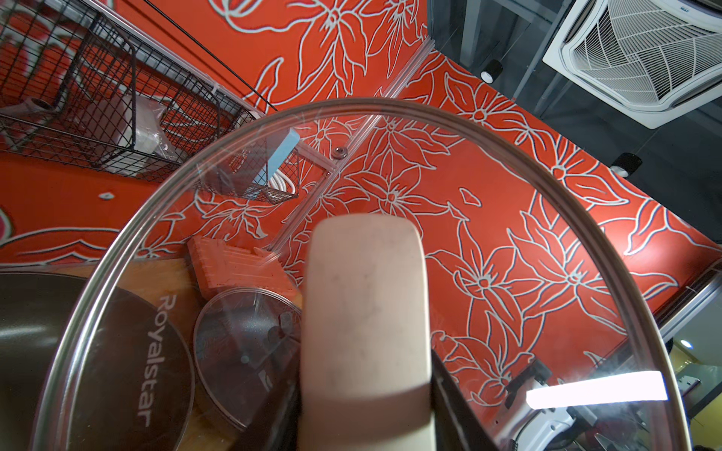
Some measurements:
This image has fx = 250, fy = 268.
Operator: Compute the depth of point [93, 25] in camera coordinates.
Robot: about 28.0 cm
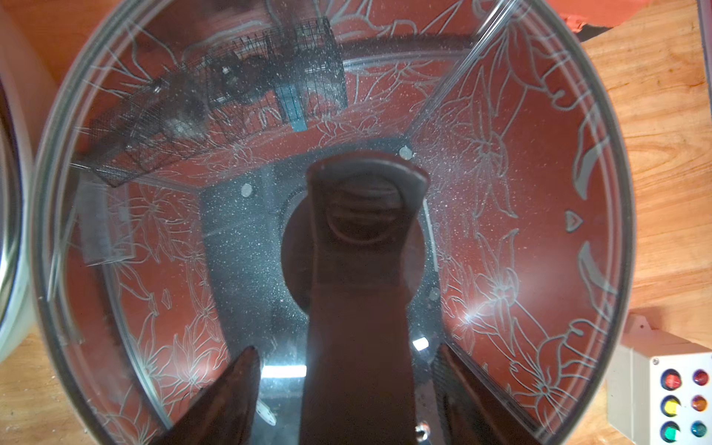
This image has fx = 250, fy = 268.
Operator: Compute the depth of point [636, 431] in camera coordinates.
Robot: about 21.8 cm
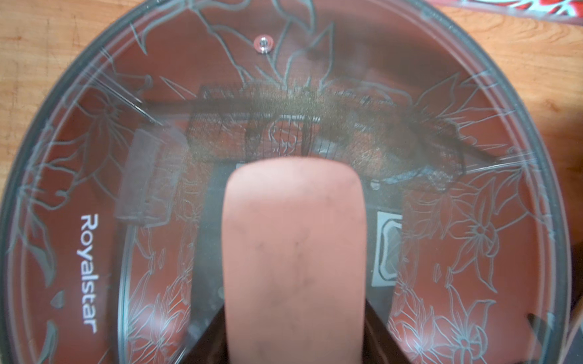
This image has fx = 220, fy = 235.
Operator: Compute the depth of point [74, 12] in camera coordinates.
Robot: about 22.3 cm
